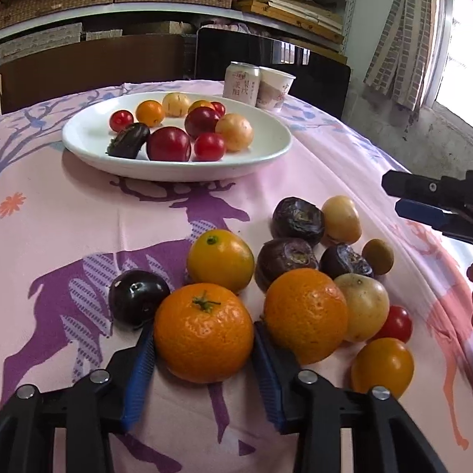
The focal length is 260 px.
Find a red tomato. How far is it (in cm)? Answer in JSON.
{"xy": [397, 326], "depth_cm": 11.8}
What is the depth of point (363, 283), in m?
0.12
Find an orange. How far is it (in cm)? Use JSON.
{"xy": [202, 326], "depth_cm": 9.8}
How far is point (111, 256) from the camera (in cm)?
15.7
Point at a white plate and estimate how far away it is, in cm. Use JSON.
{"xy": [87, 134], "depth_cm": 24.3}
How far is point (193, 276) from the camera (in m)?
0.13
